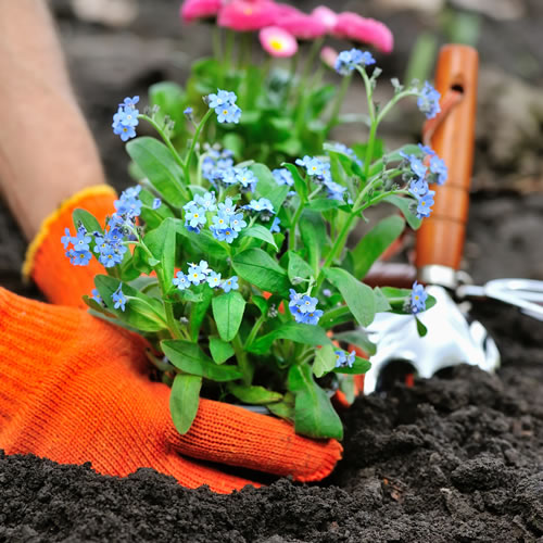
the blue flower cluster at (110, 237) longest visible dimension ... 1.6 inches
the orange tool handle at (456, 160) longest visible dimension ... 5.5 inches
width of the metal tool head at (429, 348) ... 2.5 inches
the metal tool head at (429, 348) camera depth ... 21.9 inches
